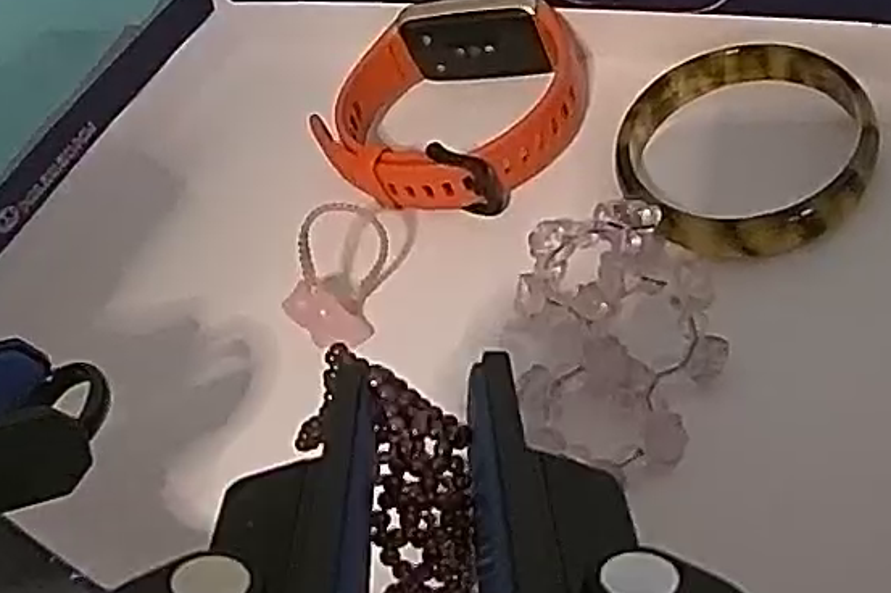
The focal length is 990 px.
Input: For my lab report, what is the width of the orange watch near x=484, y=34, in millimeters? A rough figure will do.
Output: ~68 millimeters
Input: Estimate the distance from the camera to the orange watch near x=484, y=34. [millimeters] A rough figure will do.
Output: ~266 millimeters
